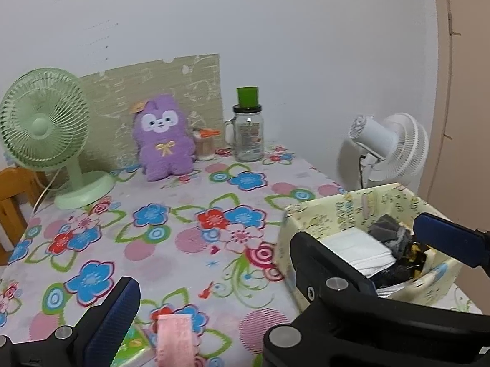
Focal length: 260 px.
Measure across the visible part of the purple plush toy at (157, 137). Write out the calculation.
Actual size ≈ 14.0 cm
Opposite edges: (136, 143), (191, 130)
Size in pixels = √((191 − 136)² + (143 − 130)²) = 57 px
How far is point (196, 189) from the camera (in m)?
0.54
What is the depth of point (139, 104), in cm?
59.8
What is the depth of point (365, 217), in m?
0.32
